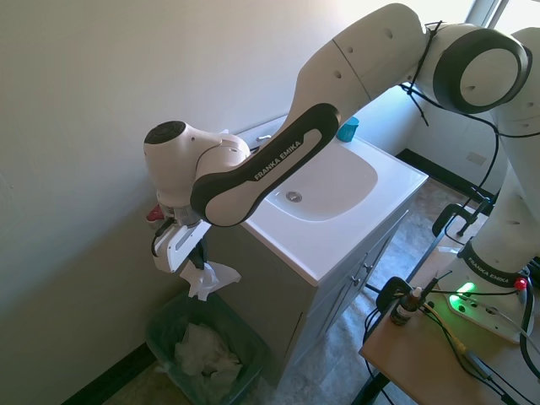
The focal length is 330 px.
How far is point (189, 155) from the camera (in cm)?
54.6
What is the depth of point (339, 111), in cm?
47.4
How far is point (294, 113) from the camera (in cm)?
46.8
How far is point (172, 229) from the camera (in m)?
0.616
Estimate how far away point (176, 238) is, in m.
0.616
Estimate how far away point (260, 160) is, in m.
0.472
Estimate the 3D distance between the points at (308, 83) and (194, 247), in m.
0.408
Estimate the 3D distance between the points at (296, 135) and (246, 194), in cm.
11.2
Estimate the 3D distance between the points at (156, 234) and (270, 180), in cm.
23.9
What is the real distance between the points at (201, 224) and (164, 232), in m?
0.097
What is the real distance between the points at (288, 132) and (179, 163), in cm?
19.2
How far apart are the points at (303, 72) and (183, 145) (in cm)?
21.6
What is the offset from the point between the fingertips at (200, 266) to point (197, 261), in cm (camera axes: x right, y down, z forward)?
-0.1, -1.5, -3.0
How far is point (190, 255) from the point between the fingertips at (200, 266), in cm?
5.6
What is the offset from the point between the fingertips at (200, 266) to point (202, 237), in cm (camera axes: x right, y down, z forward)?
1.5, -7.1, -4.6
